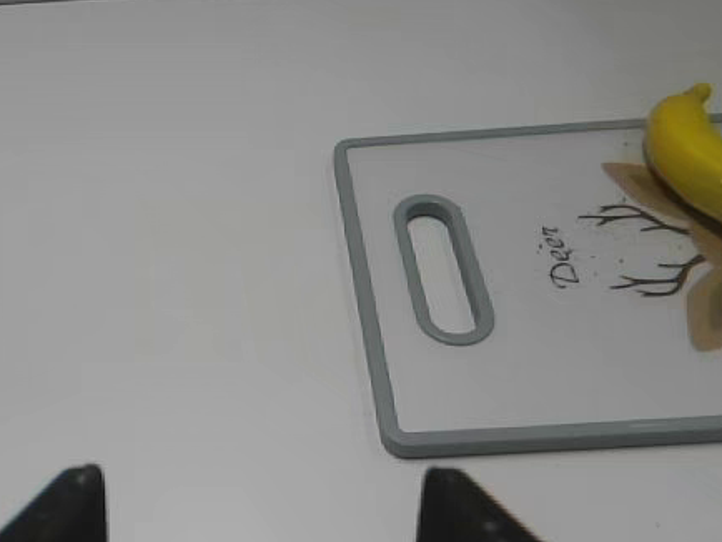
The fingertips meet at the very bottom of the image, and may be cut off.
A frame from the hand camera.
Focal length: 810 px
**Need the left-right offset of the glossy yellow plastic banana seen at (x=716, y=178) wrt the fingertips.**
Right by 24.7 centimeters.

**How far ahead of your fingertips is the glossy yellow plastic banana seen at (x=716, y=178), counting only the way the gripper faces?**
33.8 centimeters.

